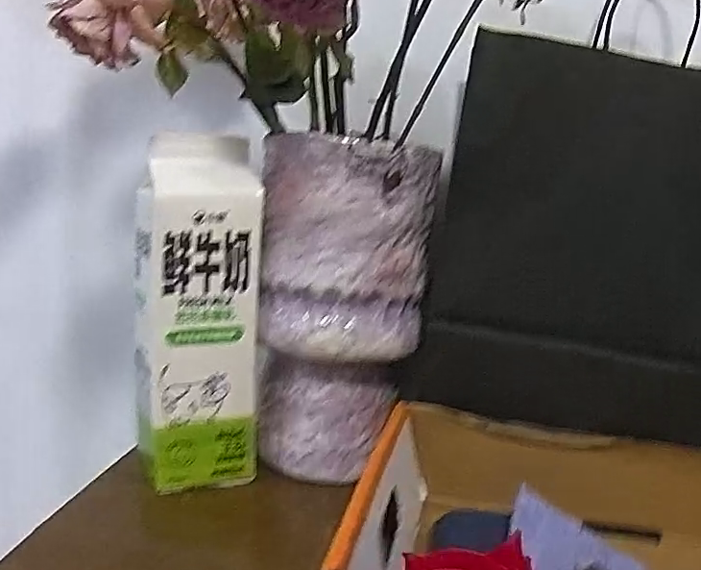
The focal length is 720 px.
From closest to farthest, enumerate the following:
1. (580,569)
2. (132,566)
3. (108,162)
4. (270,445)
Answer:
(580,569) → (132,566) → (270,445) → (108,162)

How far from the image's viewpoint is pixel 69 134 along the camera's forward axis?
630 mm

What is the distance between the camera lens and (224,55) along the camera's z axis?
0.447 m

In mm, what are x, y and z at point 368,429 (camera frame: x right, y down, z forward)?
(12, 101, 497)

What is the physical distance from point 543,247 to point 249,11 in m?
0.250

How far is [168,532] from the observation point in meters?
0.409

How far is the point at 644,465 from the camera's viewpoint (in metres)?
0.437

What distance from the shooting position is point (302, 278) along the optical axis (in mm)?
465

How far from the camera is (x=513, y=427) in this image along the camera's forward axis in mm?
458

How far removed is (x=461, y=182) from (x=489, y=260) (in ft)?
0.177

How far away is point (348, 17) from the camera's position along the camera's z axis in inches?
15.96

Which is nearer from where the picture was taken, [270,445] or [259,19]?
[259,19]

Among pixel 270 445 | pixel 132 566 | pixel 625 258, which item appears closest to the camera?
pixel 132 566

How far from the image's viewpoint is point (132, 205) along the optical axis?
62.4cm

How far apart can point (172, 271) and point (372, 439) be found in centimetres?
18.3

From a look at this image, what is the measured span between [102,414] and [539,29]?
517 millimetres

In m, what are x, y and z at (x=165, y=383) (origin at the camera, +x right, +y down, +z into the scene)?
(-0.120, 0.059, 0.450)

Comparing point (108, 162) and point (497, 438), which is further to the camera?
point (108, 162)

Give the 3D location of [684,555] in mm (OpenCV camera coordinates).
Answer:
(222, 176, 417)

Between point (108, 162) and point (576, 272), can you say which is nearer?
point (576, 272)

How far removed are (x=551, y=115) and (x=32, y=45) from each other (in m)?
0.493

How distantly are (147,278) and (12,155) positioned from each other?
1.029 ft

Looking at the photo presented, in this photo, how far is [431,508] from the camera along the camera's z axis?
458mm
